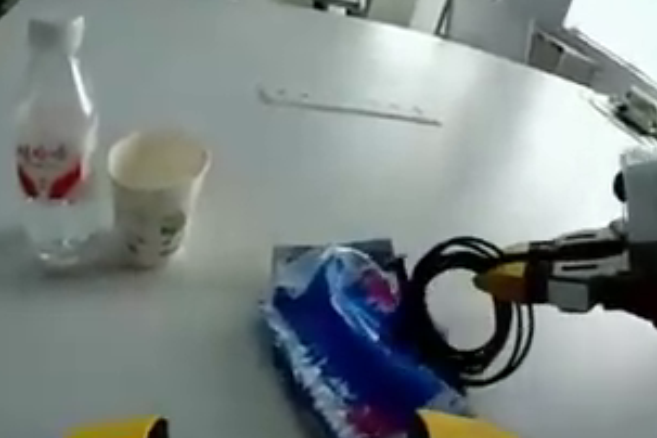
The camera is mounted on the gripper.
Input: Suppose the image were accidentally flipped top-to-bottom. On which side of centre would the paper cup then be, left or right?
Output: left
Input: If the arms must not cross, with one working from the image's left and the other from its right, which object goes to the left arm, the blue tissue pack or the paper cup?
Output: the paper cup
